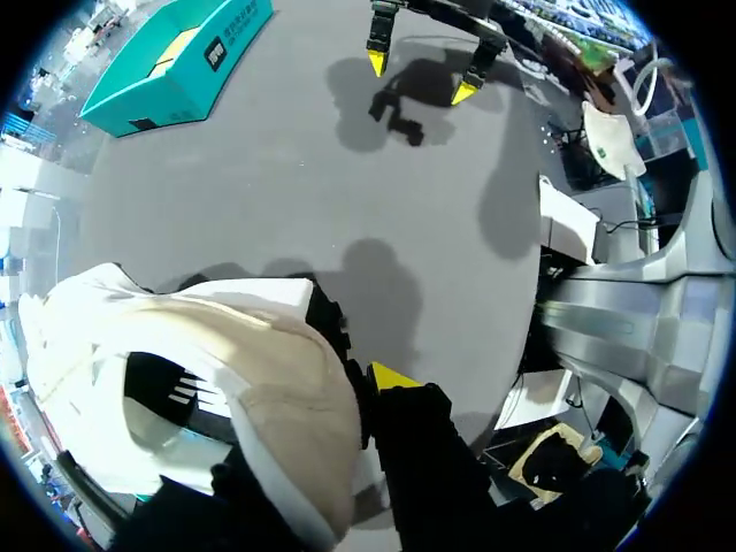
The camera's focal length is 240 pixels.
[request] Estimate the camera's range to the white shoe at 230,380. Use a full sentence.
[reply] The range from the camera to the white shoe at 230,380 is 60 mm.
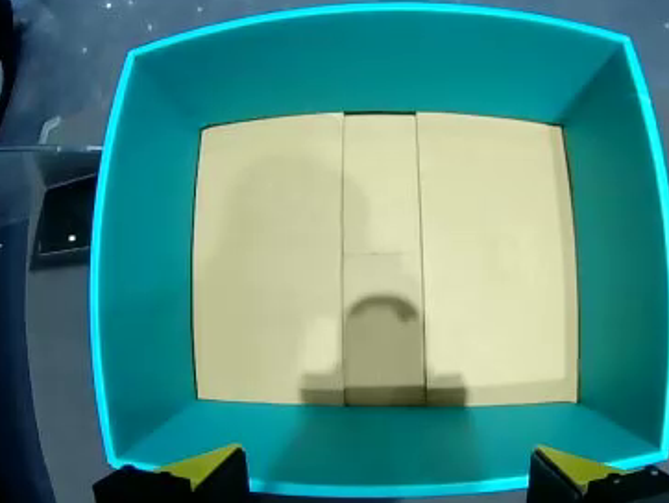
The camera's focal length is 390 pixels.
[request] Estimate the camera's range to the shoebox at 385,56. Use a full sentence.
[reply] The range from the camera to the shoebox at 385,56 is 270 mm.
